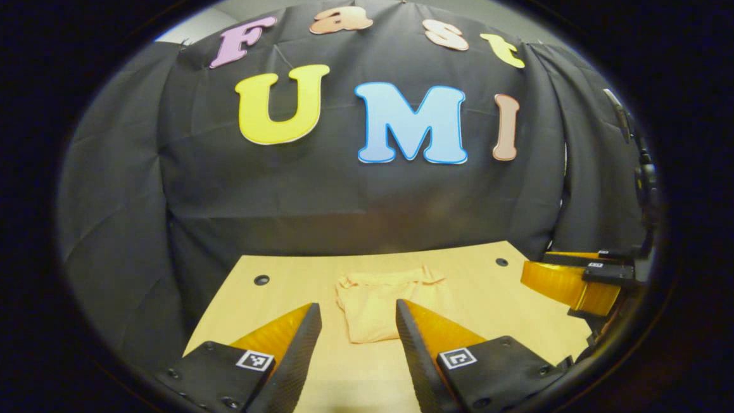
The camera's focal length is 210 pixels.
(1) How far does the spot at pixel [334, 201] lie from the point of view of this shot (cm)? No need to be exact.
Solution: 71 cm
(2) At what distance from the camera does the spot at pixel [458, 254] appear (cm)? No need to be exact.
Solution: 76 cm
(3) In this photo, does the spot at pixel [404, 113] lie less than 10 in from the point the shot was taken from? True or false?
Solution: False
